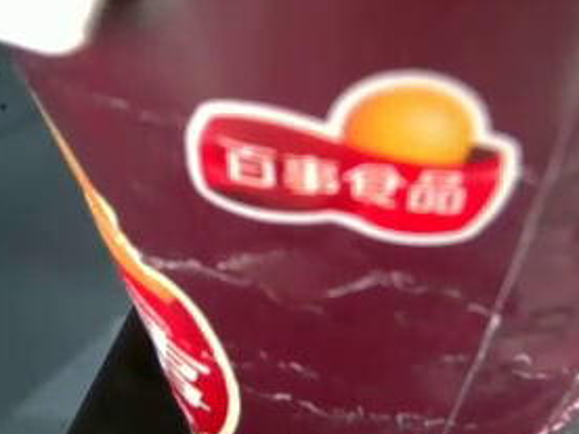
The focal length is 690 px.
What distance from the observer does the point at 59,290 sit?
0.349m

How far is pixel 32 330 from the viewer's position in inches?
12.97

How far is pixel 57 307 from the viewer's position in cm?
34.2

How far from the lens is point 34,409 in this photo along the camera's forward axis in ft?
0.993
